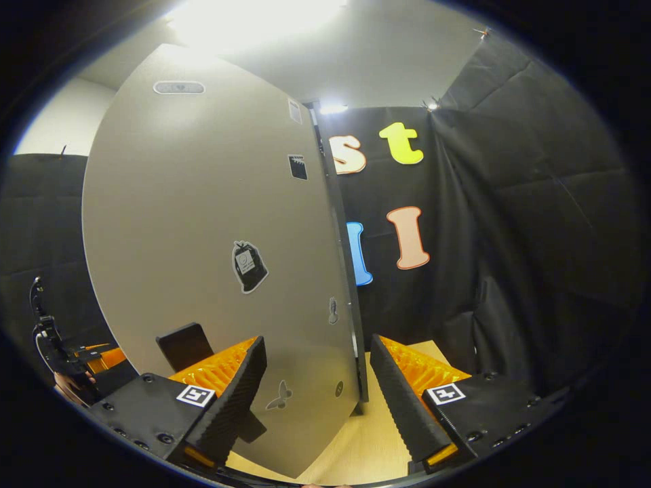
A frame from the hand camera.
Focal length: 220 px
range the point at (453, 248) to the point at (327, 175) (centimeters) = 84.5
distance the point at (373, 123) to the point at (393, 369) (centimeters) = 124.5
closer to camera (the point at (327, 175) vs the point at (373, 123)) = point at (327, 175)
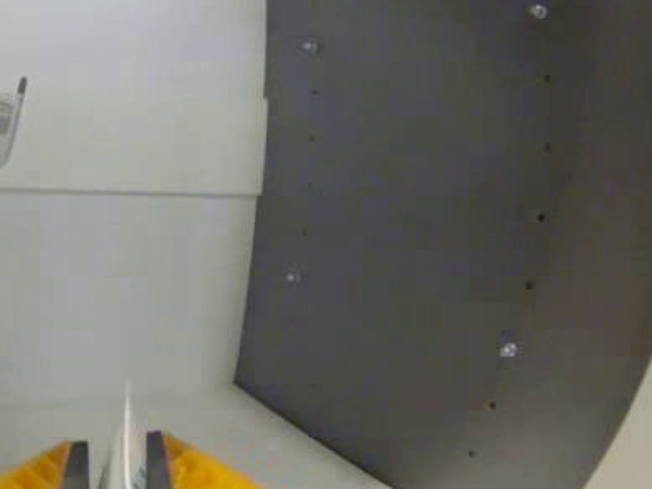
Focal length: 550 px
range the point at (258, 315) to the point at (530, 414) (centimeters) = 21.4
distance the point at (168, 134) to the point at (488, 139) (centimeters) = 19.3
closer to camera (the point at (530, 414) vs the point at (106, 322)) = point at (530, 414)
